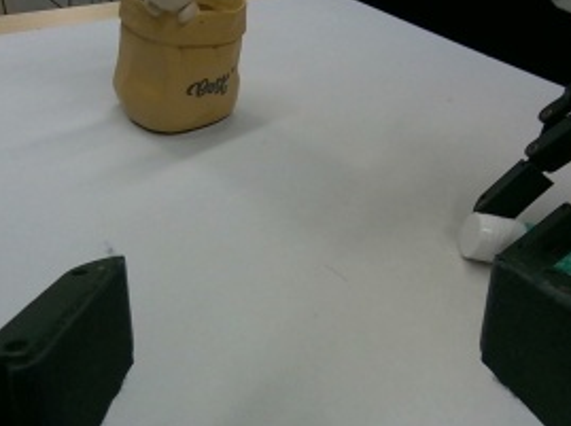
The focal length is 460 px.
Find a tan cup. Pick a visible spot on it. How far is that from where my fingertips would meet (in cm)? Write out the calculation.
Where the fingertips would meet: pixel (313, 274), depth ≈ 11.2 cm
Tan cup: pixel (177, 81), depth ≈ 27.9 cm
Forward = object depth - fingertip depth = 27.9 - 11.2 = 16.7 cm
Right of the fingertips ≈ -6.7 cm
Down from the fingertips ≈ -10.8 cm
Distance = √(forward² + right² + down²) = √(16.7² + (-6.7)² + (-10.8)²) = 21.0 cm
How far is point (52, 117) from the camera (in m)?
0.299
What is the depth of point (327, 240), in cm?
25.4
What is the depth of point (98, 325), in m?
0.081
